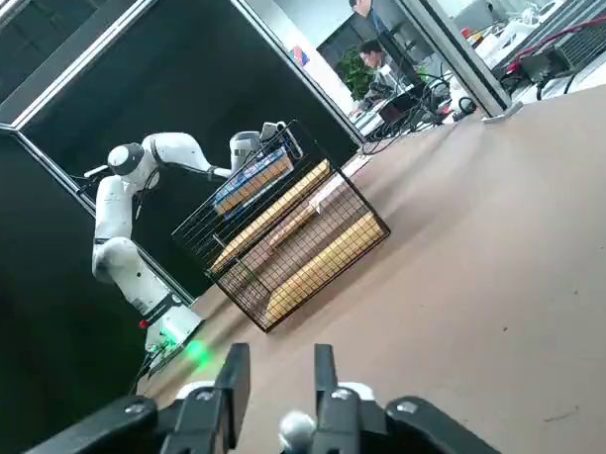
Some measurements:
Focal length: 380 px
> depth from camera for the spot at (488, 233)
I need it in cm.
The depth is 42.6 cm.
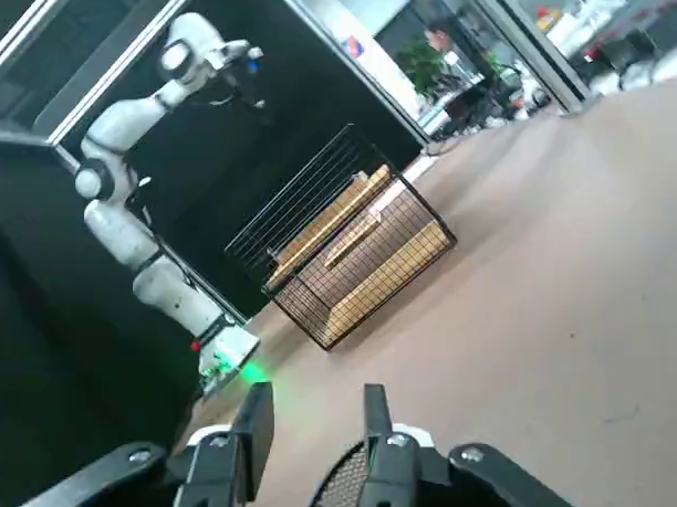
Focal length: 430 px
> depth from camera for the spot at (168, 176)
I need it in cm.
The depth is 177.2 cm.
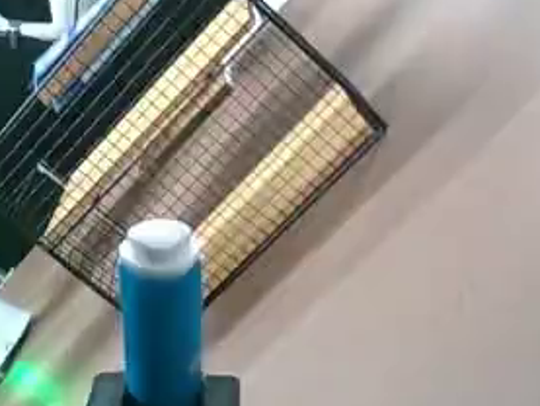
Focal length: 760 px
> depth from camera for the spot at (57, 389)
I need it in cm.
The depth is 91.6 cm.
